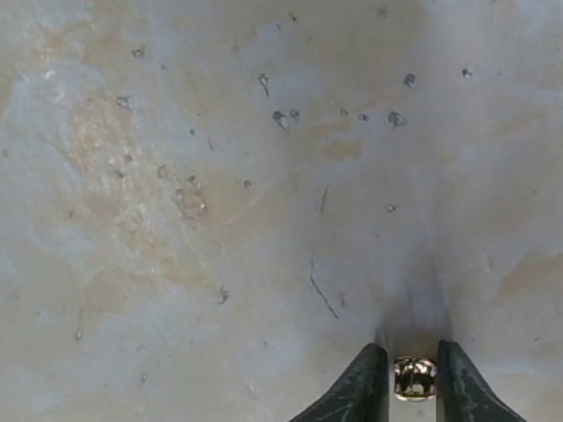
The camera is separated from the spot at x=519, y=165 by 12.1 centimetres.
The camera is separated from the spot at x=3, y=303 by 16.0 centimetres.
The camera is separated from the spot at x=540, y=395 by 14.3 centimetres.
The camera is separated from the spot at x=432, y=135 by 12.2 centimetres.
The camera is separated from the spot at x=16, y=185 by 14.6 centimetres.
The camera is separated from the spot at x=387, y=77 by 11.9 centimetres.
